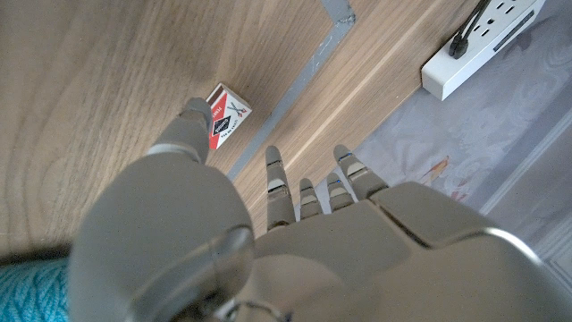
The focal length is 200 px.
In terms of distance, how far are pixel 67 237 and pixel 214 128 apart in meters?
0.19

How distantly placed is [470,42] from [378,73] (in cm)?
14.0

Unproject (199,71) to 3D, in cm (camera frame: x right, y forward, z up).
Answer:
(-6.2, 15.2, 6.6)

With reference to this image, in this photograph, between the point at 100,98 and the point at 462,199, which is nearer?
the point at 100,98

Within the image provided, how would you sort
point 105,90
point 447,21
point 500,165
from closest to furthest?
1. point 105,90
2. point 447,21
3. point 500,165

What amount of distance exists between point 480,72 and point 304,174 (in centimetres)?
33.2

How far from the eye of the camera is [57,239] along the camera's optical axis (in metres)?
0.20

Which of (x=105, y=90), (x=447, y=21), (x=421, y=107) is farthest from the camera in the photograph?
(x=421, y=107)

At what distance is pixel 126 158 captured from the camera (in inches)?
6.83

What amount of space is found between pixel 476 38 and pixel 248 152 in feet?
1.15

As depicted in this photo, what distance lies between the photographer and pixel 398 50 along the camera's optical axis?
10.18 inches

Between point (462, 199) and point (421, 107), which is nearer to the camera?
point (462, 199)

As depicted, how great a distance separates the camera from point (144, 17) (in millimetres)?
114

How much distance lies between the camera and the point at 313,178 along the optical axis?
43.9 centimetres

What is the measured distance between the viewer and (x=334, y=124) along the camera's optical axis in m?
0.32

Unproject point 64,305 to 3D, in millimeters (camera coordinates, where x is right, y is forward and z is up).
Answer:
(-191, 176, -113)

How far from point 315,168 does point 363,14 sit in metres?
0.26

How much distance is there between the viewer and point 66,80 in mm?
117

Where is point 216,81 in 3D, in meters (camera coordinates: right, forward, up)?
(-0.053, 0.164, 0.064)

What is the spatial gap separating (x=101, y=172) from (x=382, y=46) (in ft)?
1.03

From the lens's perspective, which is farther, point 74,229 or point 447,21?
point 447,21

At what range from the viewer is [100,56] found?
117 mm

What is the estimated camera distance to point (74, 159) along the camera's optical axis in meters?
0.15
